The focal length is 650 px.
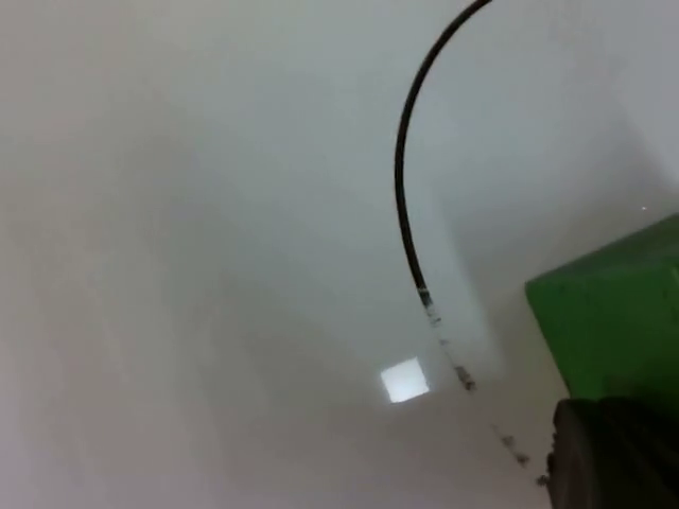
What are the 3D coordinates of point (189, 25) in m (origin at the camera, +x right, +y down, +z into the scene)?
(-0.033, -0.051, 0.140)

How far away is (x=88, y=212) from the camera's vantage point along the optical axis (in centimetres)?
13.3

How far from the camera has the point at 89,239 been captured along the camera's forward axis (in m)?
0.133

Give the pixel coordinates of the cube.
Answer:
[621, 312]

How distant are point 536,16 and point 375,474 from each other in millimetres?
110

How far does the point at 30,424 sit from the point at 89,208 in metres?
0.044

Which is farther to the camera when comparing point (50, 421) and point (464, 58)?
point (464, 58)

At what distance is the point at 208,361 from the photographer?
134mm

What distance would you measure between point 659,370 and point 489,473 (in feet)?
0.162

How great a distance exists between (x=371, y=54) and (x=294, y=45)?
1.7 centimetres

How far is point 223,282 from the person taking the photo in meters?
0.136

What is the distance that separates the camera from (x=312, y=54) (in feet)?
0.472

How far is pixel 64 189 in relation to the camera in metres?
0.133

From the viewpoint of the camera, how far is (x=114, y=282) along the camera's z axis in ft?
0.435

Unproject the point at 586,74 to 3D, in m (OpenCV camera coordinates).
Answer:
(0.057, -0.045, 0.154)

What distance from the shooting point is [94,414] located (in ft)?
0.425
